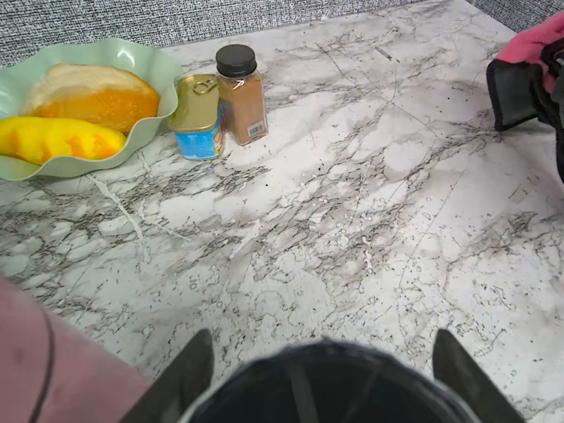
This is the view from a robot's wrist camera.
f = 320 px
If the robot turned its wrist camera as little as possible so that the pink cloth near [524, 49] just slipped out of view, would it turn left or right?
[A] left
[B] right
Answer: [A]
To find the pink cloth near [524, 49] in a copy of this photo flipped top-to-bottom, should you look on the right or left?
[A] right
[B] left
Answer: [A]
